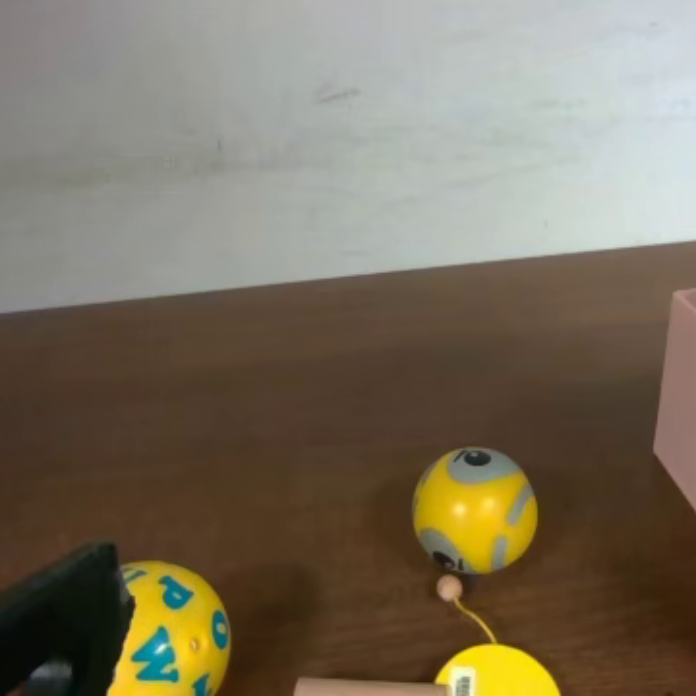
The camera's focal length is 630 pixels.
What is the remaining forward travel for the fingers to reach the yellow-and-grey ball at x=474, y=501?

5.6 inches

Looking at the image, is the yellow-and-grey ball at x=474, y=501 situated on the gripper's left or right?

right

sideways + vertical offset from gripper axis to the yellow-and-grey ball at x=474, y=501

right 0.7 inches, down 4.1 inches

